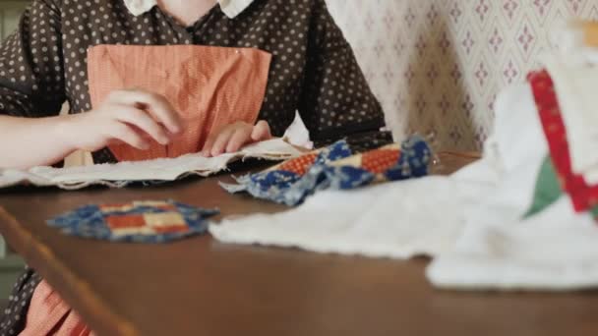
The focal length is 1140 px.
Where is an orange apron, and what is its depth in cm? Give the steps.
Position in the image: (184, 86)
Edges: (89, 83), (265, 92)
Span in pixels = √((265 − 89)² + (92 − 83)²) = 176 px
Real span ≈ 27.4 cm
Depth = focal length × real span ÷ span in pixels = 1140 × 27.4 ÷ 176 = 177.5 cm
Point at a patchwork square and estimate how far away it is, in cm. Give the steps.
Position in the image: (135, 222)
Edges: (48, 222), (217, 212)
Span in pixels = √((217 − 48)² + (222 − 212)²) = 169 px
Real span ≈ 16.5 cm
Depth = focal length × real span ÷ span in pixels = 1140 × 16.5 ÷ 169 = 111.3 cm
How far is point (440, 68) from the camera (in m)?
2.086
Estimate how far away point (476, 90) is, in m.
1.963
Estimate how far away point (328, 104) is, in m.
1.921
